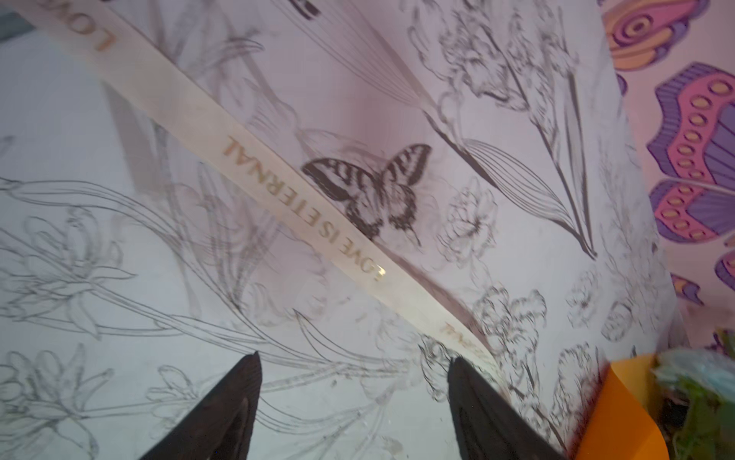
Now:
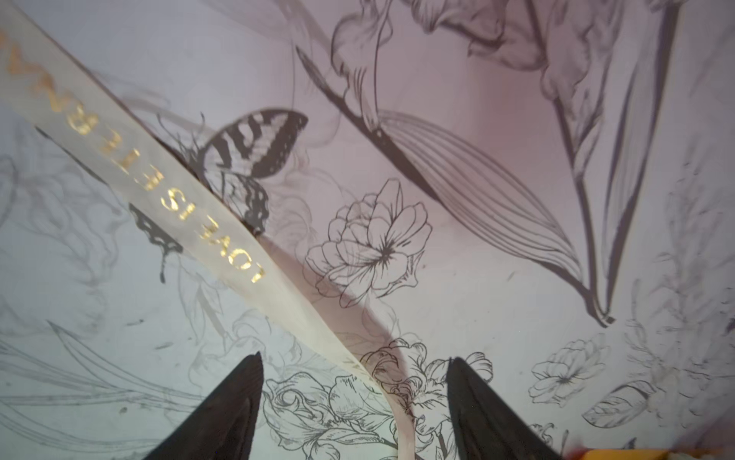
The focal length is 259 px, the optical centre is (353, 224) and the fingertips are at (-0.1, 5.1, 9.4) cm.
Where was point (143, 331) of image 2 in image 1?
[349, 307]
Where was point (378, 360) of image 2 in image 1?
[483, 306]
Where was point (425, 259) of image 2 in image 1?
[496, 226]
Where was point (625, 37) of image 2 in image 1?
[557, 90]
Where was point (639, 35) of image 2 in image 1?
[562, 89]
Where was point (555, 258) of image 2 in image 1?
[558, 215]
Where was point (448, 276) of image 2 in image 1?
[509, 236]
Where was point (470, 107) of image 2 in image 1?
[502, 132]
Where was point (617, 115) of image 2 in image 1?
[564, 129]
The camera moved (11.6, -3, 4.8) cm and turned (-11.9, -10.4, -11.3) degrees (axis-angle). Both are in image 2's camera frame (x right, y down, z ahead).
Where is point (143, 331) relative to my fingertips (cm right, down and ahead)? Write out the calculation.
Match in image 1: (349, 307)
Lens distortion: small
With the camera's turn undone = (349, 307) rotated by (11.9, 10.4, 11.3) degrees = (385, 254)
Disparity in x = 385 - 143 = 242 px
Pixels from centre = 385 - 353 = 32 px
Depth = (focal length × move right - pixels from centre × move ahead) / disparity = (259 × 11.6 - 32 × 4.8) / 242 = (3004.4 - 153.6) / 242 = 2850.8 / 242 = 11.8 cm
Right of the camera ≈ -9.6 cm
Down from the camera ≈ 4.6 cm
Offset = (right, down, depth) - fingertips = (-9.6, 4.6, 11.8) - (-0.1, 5.1, 9.4) = (-9.5, -0.5, 2.4) cm
Between the fingers? no
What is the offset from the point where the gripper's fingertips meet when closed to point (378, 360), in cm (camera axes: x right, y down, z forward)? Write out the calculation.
Match in image 1: (483, 306)
Lens distortion: small
With the camera's turn undone = (483, 306) rotated by (11.9, 10.4, 11.3) degrees = (523, 285)
Disparity in x = 523 - 378 = 145 px
Pixels from centre = 523 - 353 = 170 px
Depth = (focal length × move right - pixels from centre × move ahead) / disparity = (259 × 11.6 - 170 × 4.8) / 145 = (3004.4 - 816) / 145 = 2188.4 / 145 = 15.1 cm
Right of the camera ≈ 1.5 cm
Down from the camera ≈ 7.4 cm
Offset = (right, down, depth) - fingertips = (1.5, 7.4, 15.1) - (-0.1, 5.1, 9.4) = (1.6, 2.3, 5.7) cm
Between the fingers? no
